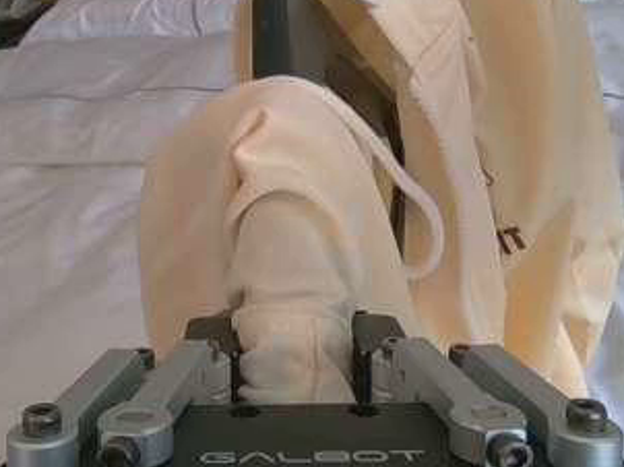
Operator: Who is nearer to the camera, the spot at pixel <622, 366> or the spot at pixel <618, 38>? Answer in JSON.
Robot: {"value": "spot at pixel <622, 366>"}
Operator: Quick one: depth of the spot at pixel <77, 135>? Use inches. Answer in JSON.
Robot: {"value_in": 53.9}
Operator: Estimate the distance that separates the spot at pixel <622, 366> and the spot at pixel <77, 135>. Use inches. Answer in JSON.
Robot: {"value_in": 37.8}
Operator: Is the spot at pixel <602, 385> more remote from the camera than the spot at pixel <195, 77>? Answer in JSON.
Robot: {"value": false}
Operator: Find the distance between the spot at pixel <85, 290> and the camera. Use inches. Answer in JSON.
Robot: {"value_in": 40.7}
